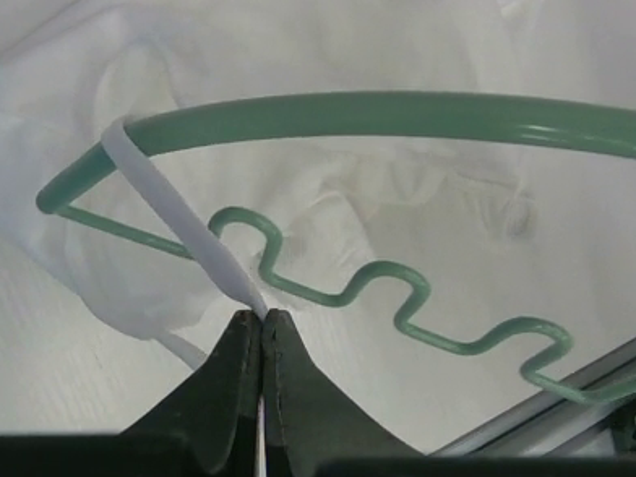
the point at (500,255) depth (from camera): 38.1 centimeters
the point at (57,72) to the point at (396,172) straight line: 16.3 centimeters
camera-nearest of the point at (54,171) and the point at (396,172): the point at (54,171)
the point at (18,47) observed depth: 25.8 centimeters
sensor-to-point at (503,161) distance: 37.5 centimeters
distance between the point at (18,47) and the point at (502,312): 29.5 centimeters
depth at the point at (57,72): 25.6 centimeters
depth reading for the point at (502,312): 38.5 centimeters
